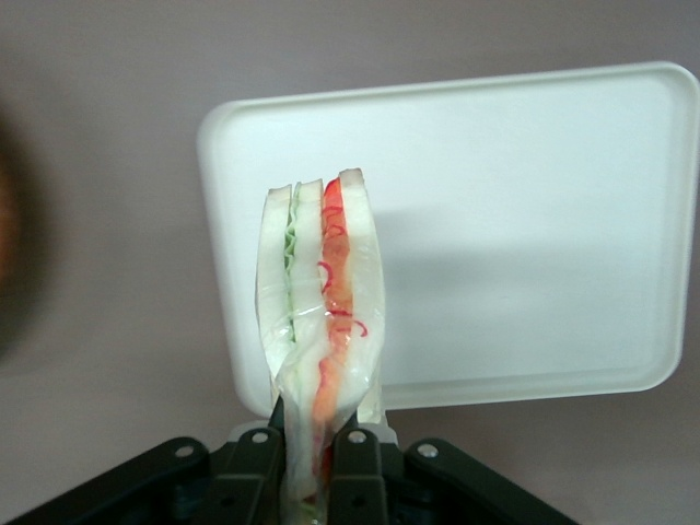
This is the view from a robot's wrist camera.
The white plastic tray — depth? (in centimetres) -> 34.6 centimeters
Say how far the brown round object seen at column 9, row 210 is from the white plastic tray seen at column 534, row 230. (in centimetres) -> 42.2 centimeters
